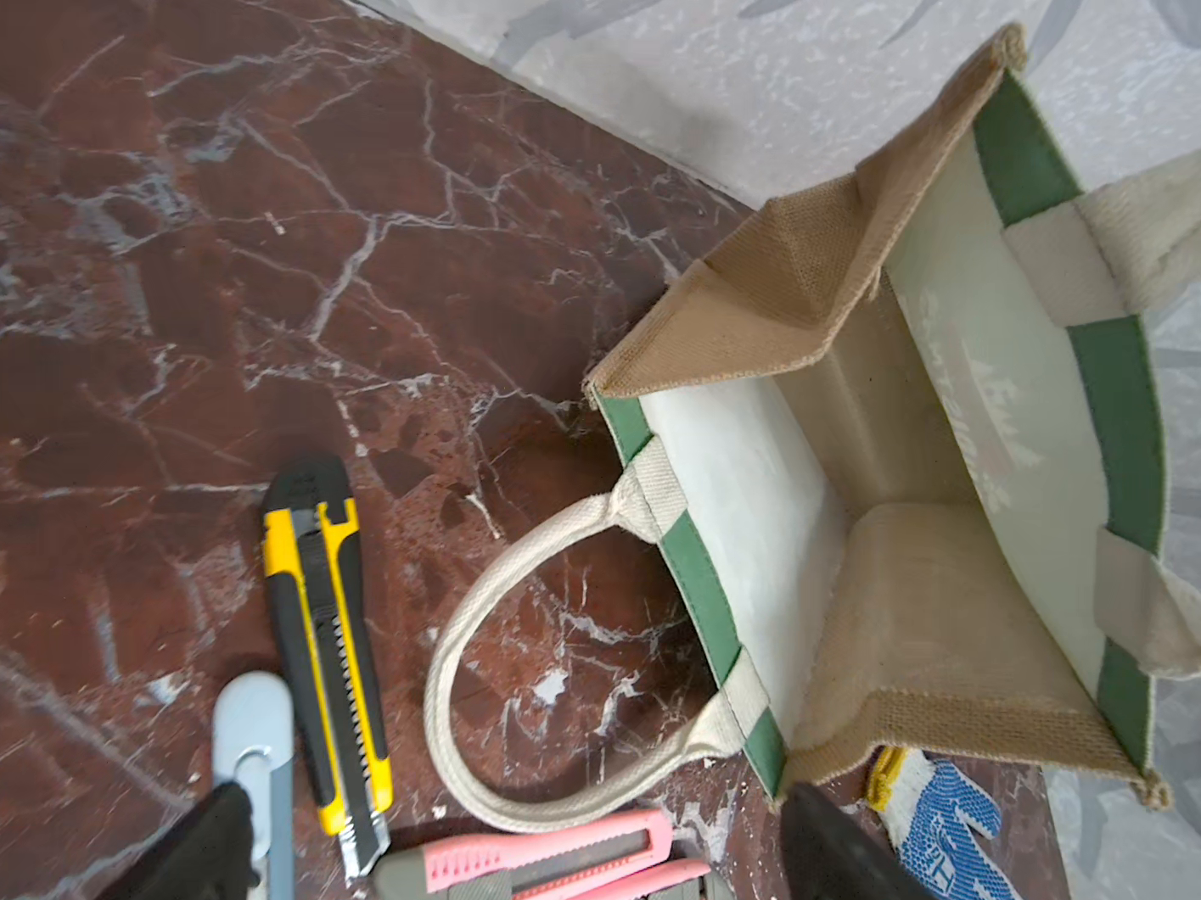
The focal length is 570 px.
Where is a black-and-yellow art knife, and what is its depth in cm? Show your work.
Position in the image: (312, 520)
Edges: (285, 674), (373, 663)
Span in the image = √((373 − 285)² + (674 − 663)²) = 89 px
True span ≈ 3.4 cm
Distance = focal length × true span / span in the image = 570 × 3.4 / 89 = 21.8 cm
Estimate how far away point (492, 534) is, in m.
0.30
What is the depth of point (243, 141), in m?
0.28
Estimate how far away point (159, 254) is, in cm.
24.8
